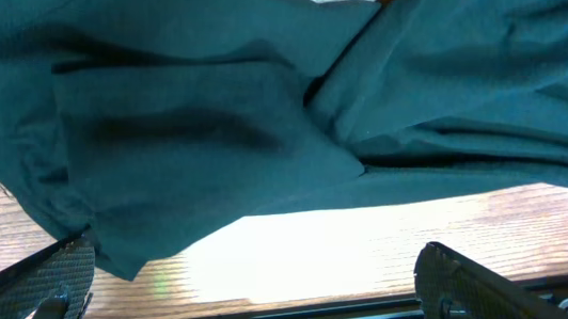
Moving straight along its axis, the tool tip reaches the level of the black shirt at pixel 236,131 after 12.2 cm.
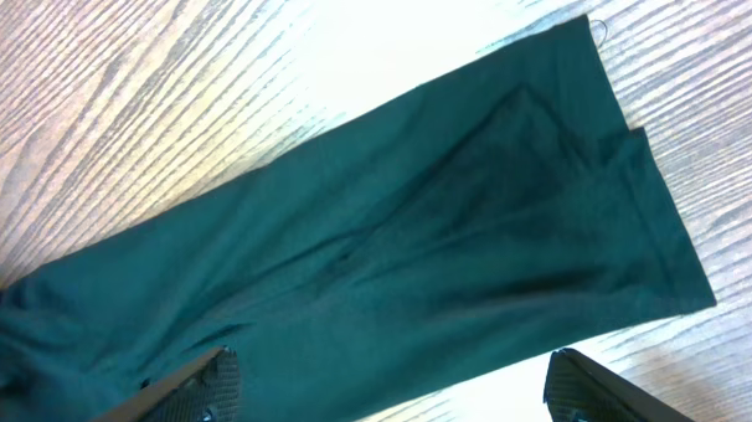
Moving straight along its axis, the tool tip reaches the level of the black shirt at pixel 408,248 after 17.3 cm.
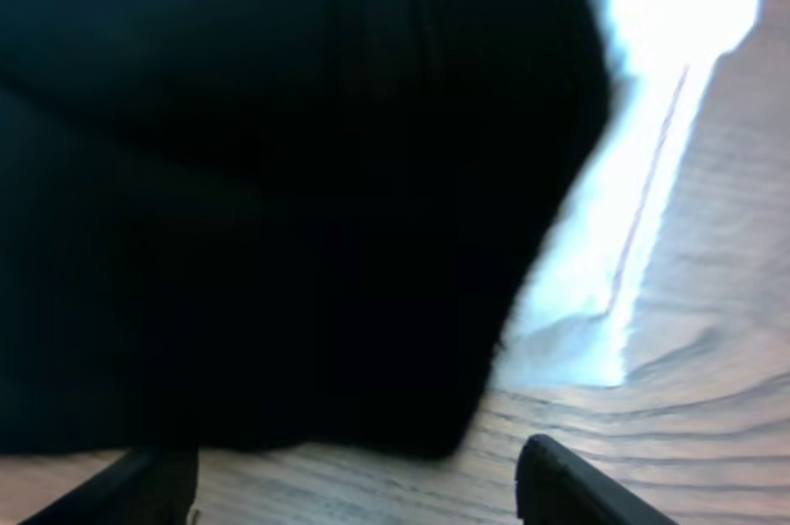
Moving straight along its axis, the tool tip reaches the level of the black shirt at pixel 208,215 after 8.4 cm.
